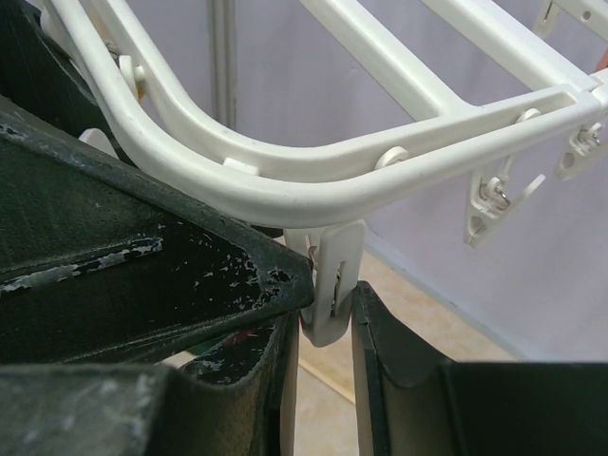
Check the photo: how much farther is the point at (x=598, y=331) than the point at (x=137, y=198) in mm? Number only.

415

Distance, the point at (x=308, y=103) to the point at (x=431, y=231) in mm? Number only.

289

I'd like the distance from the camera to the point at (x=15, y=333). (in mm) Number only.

86

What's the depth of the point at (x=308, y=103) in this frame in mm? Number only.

678

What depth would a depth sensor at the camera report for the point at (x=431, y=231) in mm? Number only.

620

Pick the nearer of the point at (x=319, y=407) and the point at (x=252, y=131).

point at (x=319, y=407)

